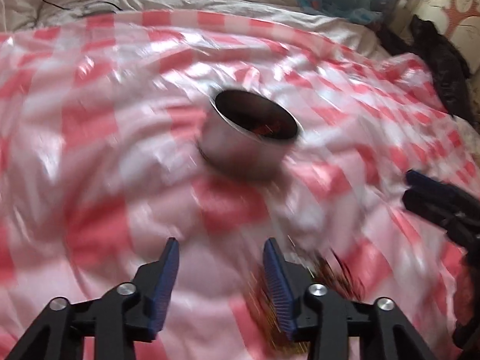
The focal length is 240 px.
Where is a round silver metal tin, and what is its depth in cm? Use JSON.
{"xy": [245, 142], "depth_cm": 19.5}
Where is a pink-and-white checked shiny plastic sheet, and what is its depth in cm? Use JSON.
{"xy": [29, 126], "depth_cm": 16.2}
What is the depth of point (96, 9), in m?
0.375
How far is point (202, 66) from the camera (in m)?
0.307
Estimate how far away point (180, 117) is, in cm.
24.5
